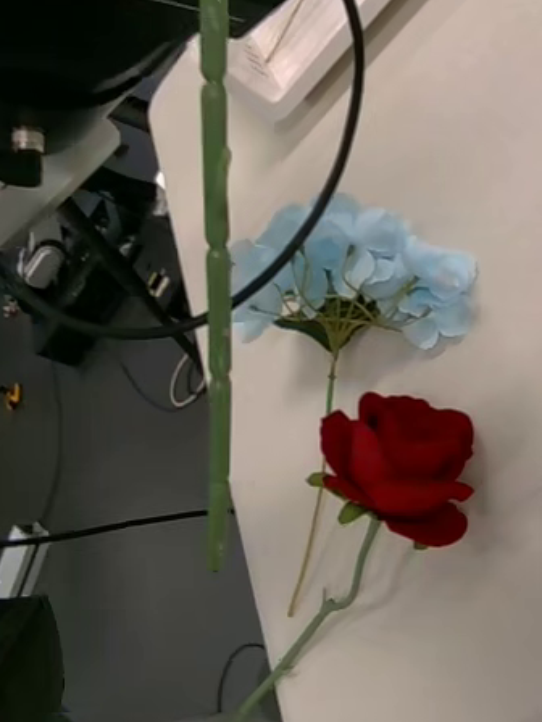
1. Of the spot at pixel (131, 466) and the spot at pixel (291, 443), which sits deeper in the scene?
the spot at pixel (131, 466)
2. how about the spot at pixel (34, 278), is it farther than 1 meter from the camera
yes
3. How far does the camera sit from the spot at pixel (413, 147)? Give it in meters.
0.50 meters
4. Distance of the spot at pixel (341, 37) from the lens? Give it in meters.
0.57 meters
